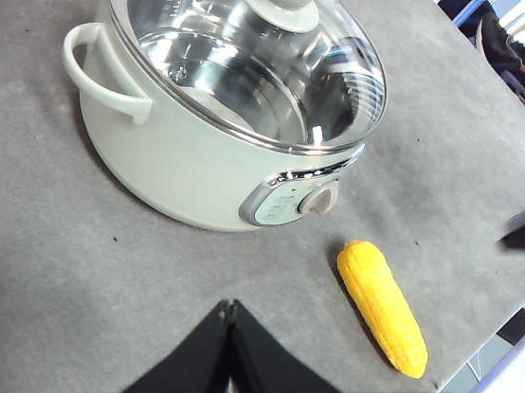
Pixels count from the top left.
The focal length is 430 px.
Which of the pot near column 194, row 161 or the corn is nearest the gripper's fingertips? The pot
